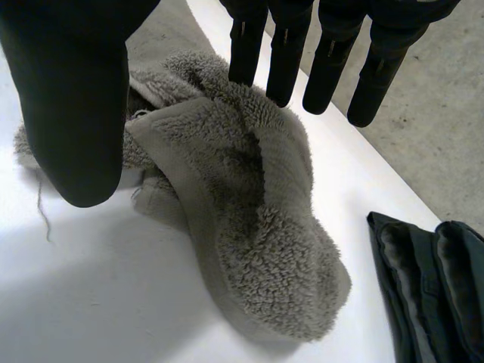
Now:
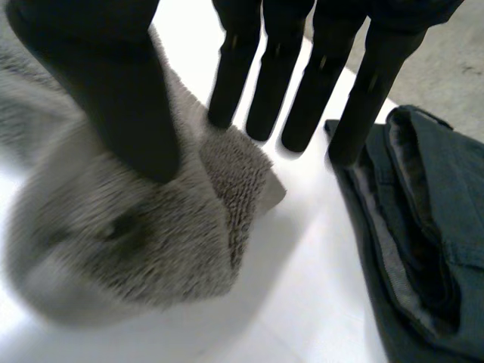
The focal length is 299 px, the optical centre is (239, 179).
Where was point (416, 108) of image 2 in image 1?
[468, 227]
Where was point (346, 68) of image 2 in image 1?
[384, 160]
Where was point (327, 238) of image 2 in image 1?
[368, 336]
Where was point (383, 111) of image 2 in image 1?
[415, 210]
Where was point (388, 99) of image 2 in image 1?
[419, 199]
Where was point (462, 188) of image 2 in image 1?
out of view
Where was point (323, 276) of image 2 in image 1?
out of view
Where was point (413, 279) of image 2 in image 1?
out of view
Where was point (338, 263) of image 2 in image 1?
out of view
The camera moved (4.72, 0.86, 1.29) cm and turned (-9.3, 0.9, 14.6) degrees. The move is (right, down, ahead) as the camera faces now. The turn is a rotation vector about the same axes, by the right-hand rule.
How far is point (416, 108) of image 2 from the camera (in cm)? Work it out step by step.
Same point in image 1: (468, 227)
Lens distortion: small
Without the rotation = (468, 227) rotated by (9.3, -0.9, -14.6) degrees = (460, 120)
Parallax in x = 460 − 416 = 44 px
Pixels from centre = 460 − 239 = 221 px
Depth = (focal length × move right − pixels from centre × move ahead) / parallax = (299 × 4.72 − 221 × 1.29) / 44 = (1411.28 − 285.09) / 44 = 1126.19 / 44 = 25.6 cm
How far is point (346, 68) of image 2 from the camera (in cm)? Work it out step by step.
Same point in image 1: (384, 160)
Lens distortion: small
Without the rotation = (384, 160) rotated by (9.3, -0.9, -14.6) degrees = (367, 74)
Parallax in x = 367 − 346 = 21 px
Pixels from centre = 367 − 239 = 128 px
Depth = (focal length × move right − pixels from centre × move ahead) / parallax = (299 × 4.72 − 128 × 1.29) / 21 = (1411.28 − 165.12) / 21 = 1246.16 / 21 = 59.3 cm
